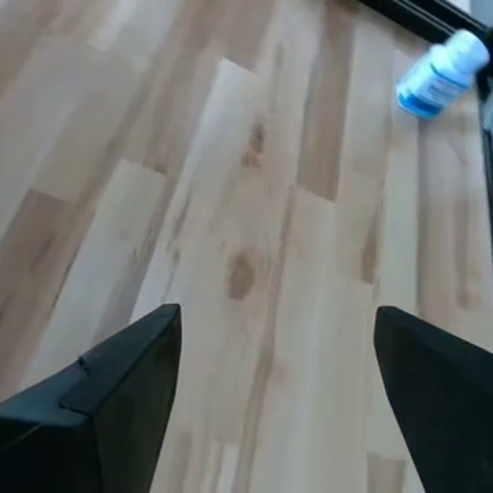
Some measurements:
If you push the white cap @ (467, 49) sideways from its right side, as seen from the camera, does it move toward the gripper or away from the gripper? Toward the gripper
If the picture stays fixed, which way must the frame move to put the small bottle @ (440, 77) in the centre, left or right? Right
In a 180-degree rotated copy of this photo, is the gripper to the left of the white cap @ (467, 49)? No
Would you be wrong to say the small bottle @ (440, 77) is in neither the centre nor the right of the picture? Yes
